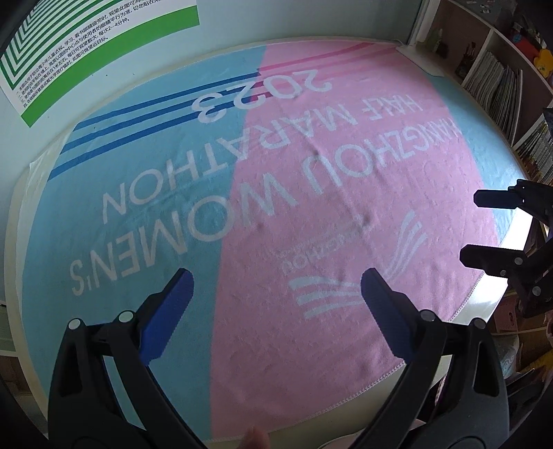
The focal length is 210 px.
Seen from the camera, which is farther off, pixel (366, 330) or pixel (349, 231)?
pixel (349, 231)

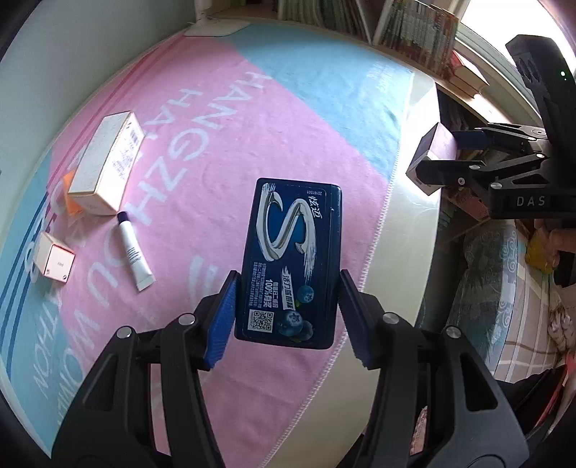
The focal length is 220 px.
Seen from the camera, which is farther off, pixel (279, 406) or pixel (350, 46)?
pixel (350, 46)

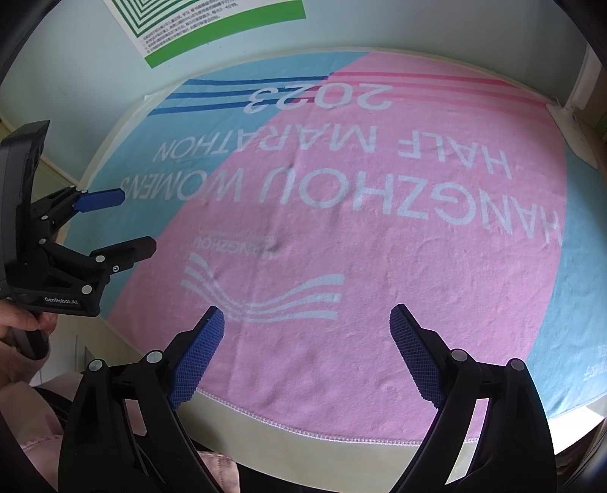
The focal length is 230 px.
Seen from the camera, which is farther off, pixel (323, 118) or pixel (263, 405)?
pixel (323, 118)

